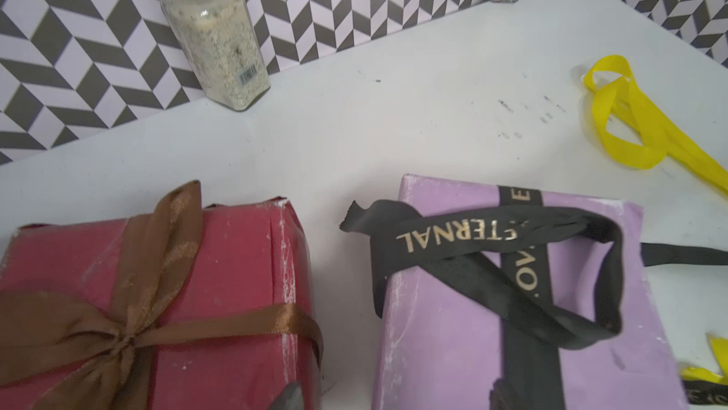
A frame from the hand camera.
If a grasp were aimed at the exact centre of this view, on which side of the gripper would the dark red box at <218, 383> be, left or right? left
To crop the brown satin ribbon at <25, 334> out of this picture while leaving the yellow ribbon at <619, 98> in, which edge, right or left, should the crop come from? left
Sweeping across the image from its left edge, which of the brown satin ribbon at <25, 334> or the yellow ribbon at <619, 98> would the gripper draw level with first? the brown satin ribbon
